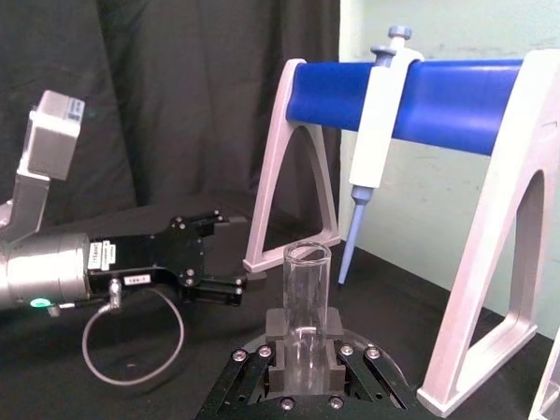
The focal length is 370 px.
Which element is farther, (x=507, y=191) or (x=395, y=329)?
(x=395, y=329)

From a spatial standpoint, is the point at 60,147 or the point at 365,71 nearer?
the point at 60,147

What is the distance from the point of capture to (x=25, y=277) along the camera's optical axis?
27.6cm

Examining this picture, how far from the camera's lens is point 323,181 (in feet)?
1.778

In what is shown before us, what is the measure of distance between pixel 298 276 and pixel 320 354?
0.106ft

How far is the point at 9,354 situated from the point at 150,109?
1.547ft

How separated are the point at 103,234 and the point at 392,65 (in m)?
0.530

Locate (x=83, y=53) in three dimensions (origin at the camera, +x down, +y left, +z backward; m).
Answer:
(-0.256, 0.321, -0.590)

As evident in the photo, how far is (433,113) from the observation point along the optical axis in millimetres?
304

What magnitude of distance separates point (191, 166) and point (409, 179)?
479 mm

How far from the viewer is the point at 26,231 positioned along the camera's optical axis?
25.9 centimetres

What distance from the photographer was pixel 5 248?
267mm

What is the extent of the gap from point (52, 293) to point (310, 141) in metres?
0.351

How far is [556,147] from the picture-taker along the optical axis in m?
0.274

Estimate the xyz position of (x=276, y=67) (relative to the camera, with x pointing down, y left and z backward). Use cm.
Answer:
(-29.4, 0.8, -75.6)

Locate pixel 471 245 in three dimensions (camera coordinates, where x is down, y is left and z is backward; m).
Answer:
(0.026, -0.142, -0.273)

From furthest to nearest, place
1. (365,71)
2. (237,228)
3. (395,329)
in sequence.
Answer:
(237,228) > (395,329) > (365,71)

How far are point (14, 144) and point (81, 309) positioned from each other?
33.6 cm

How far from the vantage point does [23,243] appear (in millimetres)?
284

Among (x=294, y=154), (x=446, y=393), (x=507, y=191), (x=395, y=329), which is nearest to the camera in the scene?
(x=507, y=191)

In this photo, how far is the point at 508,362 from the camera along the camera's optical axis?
36.0 cm

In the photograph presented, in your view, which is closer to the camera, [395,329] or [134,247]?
[134,247]

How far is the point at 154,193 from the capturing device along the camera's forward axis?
75.7 cm
